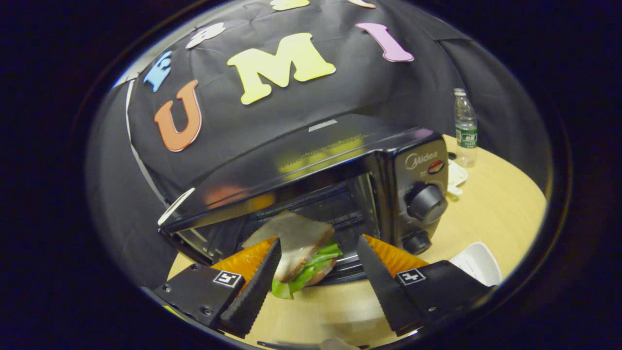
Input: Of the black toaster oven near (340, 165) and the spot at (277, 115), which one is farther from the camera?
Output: Of the spot at (277, 115) and the black toaster oven near (340, 165), the camera is farther from the spot at (277, 115).
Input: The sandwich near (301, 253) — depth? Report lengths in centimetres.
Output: Along the camera's viewing axis, the sandwich near (301, 253) is 17.9 centimetres out.
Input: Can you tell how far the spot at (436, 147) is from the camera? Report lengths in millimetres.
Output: From where the picture was taken, the spot at (436, 147) is about 81 millimetres away.
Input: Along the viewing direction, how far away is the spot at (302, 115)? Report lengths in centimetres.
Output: The spot at (302, 115) is at a depth of 48.1 centimetres.
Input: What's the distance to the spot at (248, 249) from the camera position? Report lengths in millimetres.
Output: The spot at (248, 249) has a depth from the camera of 109 millimetres.
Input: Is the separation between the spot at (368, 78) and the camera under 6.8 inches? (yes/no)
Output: No
